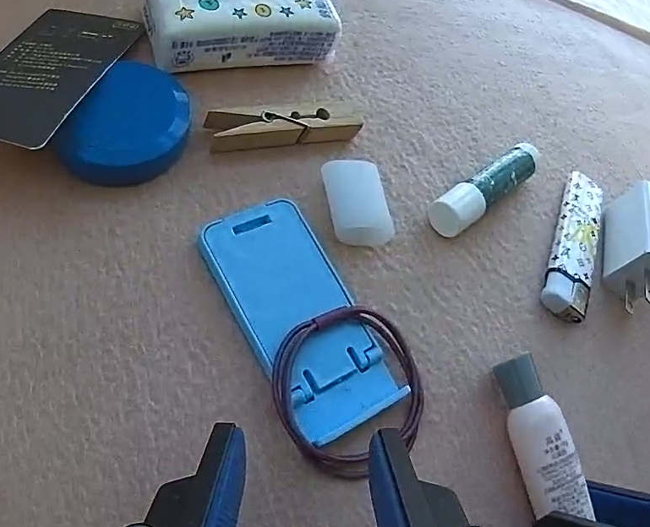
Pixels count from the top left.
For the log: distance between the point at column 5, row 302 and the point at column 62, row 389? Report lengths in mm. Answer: 33 mm.
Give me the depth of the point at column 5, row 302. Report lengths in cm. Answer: 13.5 cm.
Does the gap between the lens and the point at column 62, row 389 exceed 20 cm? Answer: No.
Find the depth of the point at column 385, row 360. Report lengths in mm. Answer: 167 mm.
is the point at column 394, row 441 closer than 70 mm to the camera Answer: No.
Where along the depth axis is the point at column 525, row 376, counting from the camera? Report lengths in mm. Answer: 172 mm.
